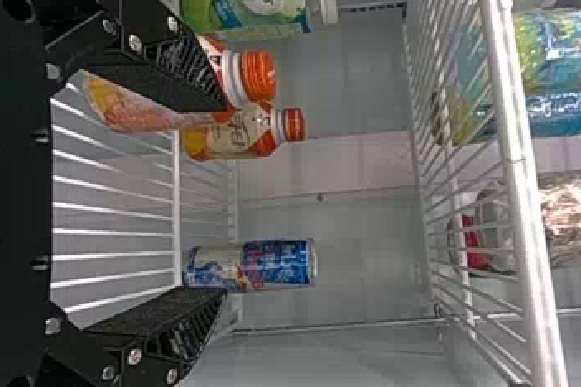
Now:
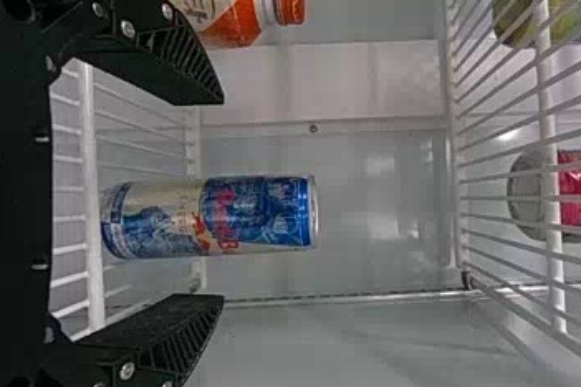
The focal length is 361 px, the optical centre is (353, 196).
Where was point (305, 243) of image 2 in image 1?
[305, 282]
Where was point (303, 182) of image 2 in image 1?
[303, 243]
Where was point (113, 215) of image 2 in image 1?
[189, 268]
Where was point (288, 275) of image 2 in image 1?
[303, 310]
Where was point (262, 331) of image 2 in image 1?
[281, 347]
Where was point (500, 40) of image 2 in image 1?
[435, 139]
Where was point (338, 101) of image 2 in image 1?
[336, 178]
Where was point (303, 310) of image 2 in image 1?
[313, 335]
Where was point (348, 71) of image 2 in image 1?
[343, 157]
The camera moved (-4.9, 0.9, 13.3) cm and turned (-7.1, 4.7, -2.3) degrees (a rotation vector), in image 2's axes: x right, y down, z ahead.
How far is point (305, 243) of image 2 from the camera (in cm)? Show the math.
In image 1: (305, 282)
Lens distortion: small
Corrected for the turn = (305, 282) rotated by (7.1, -4.7, 2.3) degrees = (273, 234)
Disparity in x = 273 - 305 = -32 px
Pixels from centre = 273 - 353 = -80 px
Depth = (focal length · move right - pixels from centre · move ahead) / disparity = (361 · (-4.9) - (-80) · 13.3) / (-32) = (-1768.9 - (-1064)) / (-32) = -704.9 / (-32) = 22.0 cm
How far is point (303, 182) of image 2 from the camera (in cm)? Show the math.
In image 1: (303, 243)
Lens distortion: small
Corrected for the turn = (303, 243) rotated by (7.1, -4.7, 2.3) degrees = (272, 196)
Disparity in x = 272 - 303 = -31 px
Pixels from centre = 272 - 353 = -81 px
Depth = (focal length · move right - pixels from centre · move ahead) / disparity = (361 · (-4.9) - (-81) · 13.3) / (-31) = (-1768.9 - (-1077.3)) / (-31) = -691.6 / (-31) = 22.3 cm
